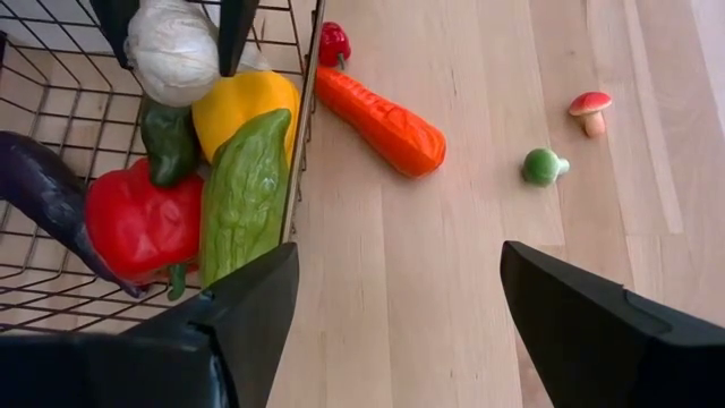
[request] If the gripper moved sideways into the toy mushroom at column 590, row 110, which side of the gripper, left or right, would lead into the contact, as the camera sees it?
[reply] Right.
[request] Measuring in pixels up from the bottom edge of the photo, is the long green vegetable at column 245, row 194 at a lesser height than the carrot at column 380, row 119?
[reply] Yes.
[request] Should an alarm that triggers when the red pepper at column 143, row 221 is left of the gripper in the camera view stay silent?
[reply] No.
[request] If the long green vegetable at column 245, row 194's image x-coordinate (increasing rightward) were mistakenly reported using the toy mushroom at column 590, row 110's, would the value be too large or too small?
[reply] Too large.
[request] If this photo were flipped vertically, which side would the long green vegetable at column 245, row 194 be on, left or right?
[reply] Left.
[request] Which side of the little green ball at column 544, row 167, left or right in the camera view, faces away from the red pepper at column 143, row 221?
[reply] Right.
